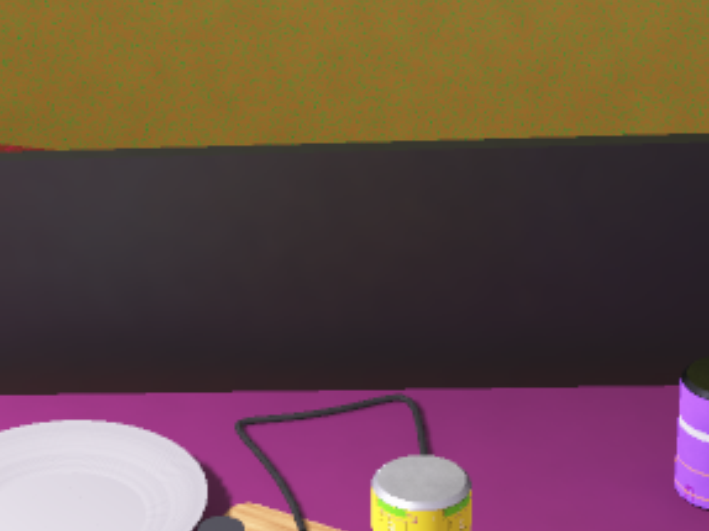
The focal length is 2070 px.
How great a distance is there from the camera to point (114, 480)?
5.765 ft

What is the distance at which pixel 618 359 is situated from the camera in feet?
6.347

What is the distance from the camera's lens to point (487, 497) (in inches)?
68.38

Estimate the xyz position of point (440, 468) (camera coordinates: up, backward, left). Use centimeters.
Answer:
(-15.3, -157.4, -6.5)

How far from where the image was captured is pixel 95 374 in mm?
1936

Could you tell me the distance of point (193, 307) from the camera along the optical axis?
190.5 cm

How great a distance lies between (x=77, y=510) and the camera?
5.632 ft

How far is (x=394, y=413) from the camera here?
73.20 inches

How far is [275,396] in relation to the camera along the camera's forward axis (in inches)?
74.35

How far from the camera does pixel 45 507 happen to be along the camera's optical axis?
1720mm
